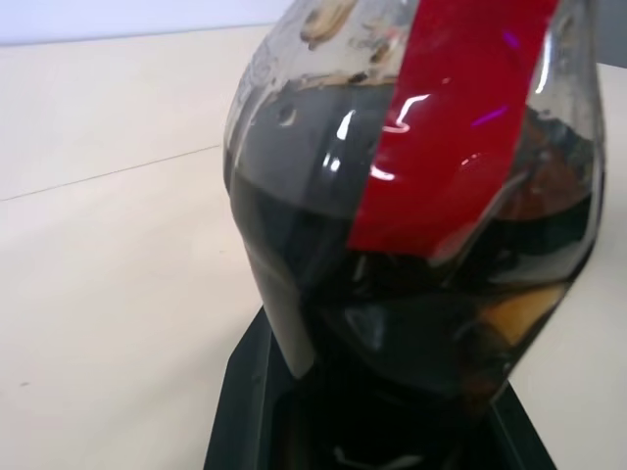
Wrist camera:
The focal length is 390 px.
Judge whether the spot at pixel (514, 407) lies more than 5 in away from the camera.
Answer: no
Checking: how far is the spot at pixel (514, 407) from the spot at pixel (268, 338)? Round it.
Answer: It's about 4 cm.
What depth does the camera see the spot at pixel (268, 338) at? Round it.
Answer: Roughly 7 cm from the viewpoint.
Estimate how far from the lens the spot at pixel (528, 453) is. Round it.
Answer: About 6 cm.
